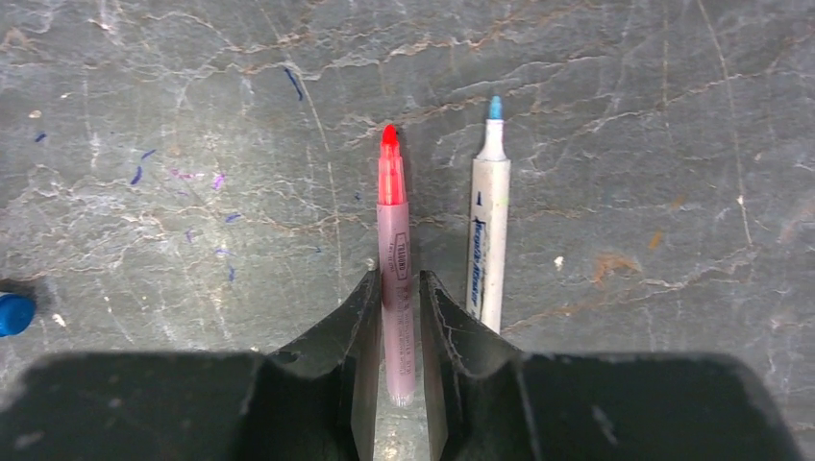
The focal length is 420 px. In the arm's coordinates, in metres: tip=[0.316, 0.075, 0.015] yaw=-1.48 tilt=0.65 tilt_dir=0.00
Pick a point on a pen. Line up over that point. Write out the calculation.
Pen: pixel (391, 204)
Where the gripper would land: (400, 278)
Error right in the picture ≈ -0.004 m
Error up in the picture ≈ 0.027 m
Picture right, in the arm's axes = (cos(yaw), sin(yaw)) = (cos(-1.48), sin(-1.48)) = (0.091, -0.996)
Picture up, in the arm's axes = (-sin(yaw), cos(yaw)) = (0.996, 0.091)
Move = error right · picture right + error up · picture up = -0.004 · (0.091, -0.996) + 0.027 · (0.996, 0.091) = (0.027, 0.006) m
Target = tip + move = (0.316, 0.075) + (0.027, 0.006) = (0.343, 0.081) m
Distance to move = √(0.027² + 0.006²) = 0.028 m
Lined up before moving (within 0.02 m)? 0.028 ≥ 0.02, so no
